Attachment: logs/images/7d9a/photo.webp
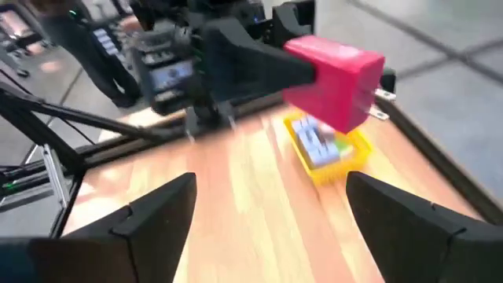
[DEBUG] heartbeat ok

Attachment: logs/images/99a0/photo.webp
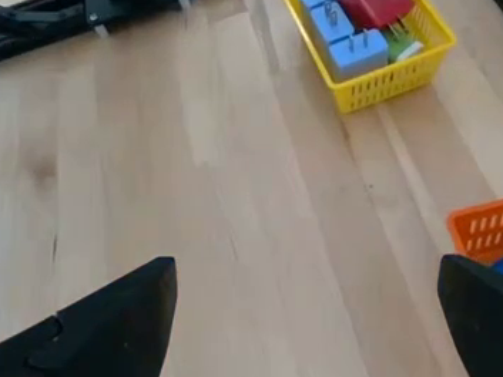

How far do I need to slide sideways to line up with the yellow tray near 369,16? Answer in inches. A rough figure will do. right 3 inches
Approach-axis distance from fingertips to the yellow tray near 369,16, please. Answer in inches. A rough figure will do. 13 inches
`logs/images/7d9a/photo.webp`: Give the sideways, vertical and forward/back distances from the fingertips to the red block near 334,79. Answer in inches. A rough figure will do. right 1 inch, then up 1 inch, then forward 2 inches
